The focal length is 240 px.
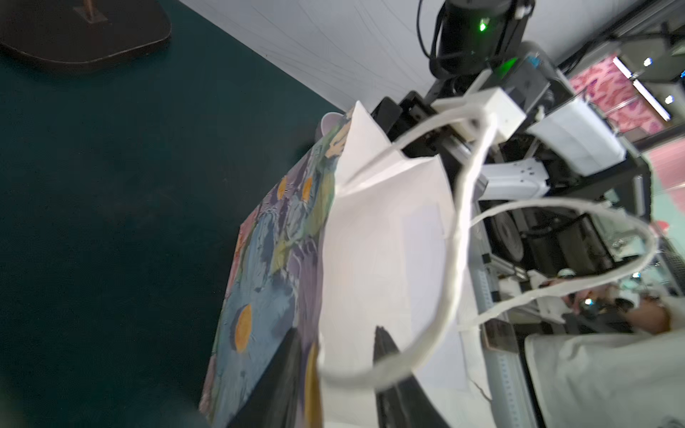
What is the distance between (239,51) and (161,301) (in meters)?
0.449

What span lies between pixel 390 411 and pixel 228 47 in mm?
581

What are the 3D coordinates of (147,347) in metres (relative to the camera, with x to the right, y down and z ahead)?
(-0.201, 0.139, 0.253)

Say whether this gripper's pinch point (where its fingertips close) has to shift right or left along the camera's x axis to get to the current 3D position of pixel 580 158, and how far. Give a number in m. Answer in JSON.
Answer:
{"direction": "right", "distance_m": 0.351}

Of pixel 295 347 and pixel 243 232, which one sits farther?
pixel 243 232

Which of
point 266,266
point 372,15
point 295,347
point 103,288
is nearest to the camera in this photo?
point 295,347

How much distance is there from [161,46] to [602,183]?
0.708m

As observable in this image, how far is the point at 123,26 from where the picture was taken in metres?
0.349

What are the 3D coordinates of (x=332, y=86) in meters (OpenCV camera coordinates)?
(-0.016, -0.296, 0.632)

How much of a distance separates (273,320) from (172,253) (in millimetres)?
223

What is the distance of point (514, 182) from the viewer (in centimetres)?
41.8

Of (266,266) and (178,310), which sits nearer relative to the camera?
(266,266)

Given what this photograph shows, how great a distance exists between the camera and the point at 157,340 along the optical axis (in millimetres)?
260

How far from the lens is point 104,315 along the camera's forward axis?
24.4cm

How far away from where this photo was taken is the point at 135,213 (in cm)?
28.9

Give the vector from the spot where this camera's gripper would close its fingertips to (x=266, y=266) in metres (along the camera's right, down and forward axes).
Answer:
(-0.057, -0.006, 0.095)

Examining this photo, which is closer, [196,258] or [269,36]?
[196,258]

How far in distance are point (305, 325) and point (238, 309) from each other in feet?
0.462

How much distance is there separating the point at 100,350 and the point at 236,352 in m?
0.155

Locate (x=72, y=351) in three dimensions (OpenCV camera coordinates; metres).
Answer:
(-0.248, 0.127, 0.224)

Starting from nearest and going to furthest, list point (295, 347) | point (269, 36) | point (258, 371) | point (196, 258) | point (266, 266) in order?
point (295, 347) < point (258, 371) < point (266, 266) < point (196, 258) < point (269, 36)

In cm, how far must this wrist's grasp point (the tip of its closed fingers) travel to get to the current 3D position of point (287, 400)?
2.8

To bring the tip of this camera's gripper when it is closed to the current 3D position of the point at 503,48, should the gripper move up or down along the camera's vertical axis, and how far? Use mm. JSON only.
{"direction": "up", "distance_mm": 192}

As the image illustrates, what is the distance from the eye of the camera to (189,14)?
1.469ft

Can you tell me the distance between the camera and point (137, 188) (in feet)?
0.984

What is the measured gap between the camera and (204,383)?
0.267 m

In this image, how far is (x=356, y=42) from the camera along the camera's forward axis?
54.5 centimetres
